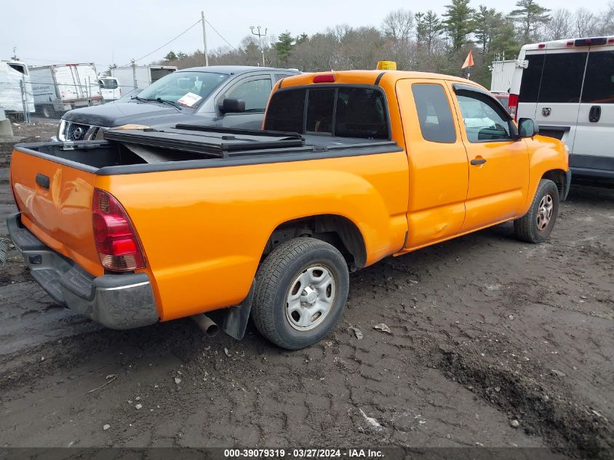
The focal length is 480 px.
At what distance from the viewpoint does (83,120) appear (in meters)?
6.74

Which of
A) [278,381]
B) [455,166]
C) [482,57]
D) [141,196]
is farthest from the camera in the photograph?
[482,57]

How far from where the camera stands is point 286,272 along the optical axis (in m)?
3.10

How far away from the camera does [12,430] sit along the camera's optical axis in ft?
8.53

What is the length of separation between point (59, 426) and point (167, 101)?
216 inches

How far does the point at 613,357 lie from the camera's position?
3.32 m

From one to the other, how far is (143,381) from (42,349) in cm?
86

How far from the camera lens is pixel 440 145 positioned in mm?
4093

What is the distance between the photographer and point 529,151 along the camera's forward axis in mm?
5155

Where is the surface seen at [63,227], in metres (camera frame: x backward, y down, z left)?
(-2.93, -0.02, 1.47)

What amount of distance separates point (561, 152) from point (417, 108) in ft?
9.01

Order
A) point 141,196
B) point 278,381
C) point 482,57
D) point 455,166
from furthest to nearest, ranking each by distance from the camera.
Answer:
point 482,57 > point 455,166 > point 278,381 > point 141,196

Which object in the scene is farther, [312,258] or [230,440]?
[312,258]

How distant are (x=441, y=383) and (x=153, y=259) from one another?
1906mm

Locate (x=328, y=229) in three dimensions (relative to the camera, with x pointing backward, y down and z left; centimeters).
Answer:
(-358, -1, -16)

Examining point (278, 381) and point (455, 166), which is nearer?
point (278, 381)

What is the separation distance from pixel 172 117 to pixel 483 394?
5270 mm

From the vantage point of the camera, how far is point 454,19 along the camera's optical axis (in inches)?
2000

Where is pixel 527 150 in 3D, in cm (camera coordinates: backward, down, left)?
(-513, -84, -234)

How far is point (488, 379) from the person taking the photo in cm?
304

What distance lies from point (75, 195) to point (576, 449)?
9.84 ft

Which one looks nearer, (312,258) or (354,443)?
(354,443)

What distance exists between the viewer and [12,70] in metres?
23.5
